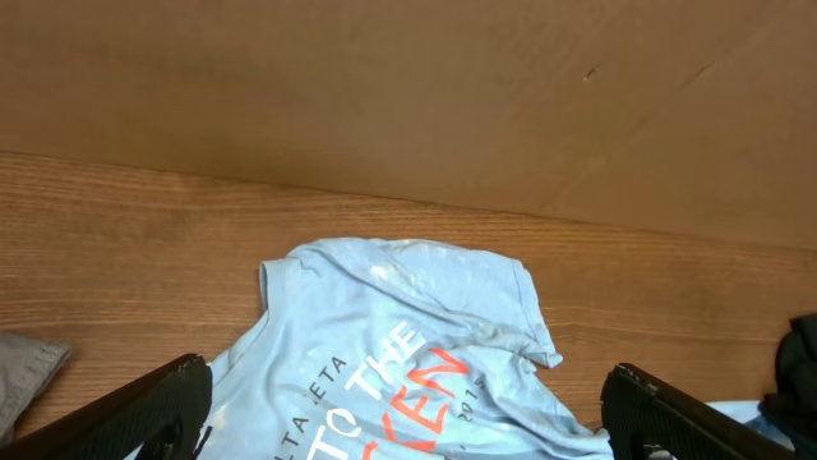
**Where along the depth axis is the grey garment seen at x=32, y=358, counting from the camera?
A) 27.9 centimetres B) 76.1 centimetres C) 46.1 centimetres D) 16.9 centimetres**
A) 27.9 centimetres

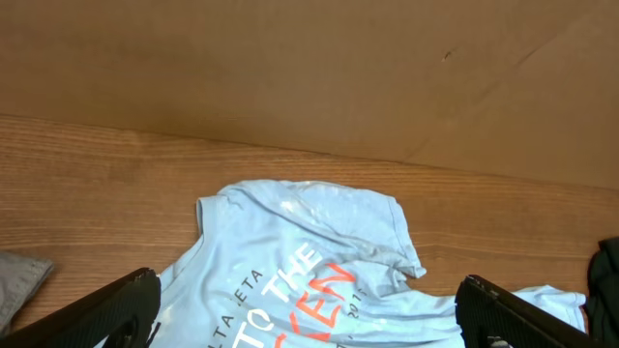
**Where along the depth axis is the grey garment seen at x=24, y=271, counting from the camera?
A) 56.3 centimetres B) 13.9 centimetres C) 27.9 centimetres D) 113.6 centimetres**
C) 27.9 centimetres

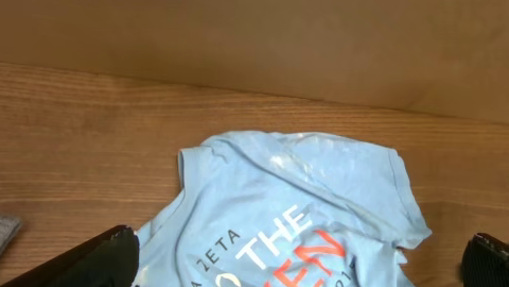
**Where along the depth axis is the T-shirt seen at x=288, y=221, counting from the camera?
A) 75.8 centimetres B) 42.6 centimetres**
B) 42.6 centimetres

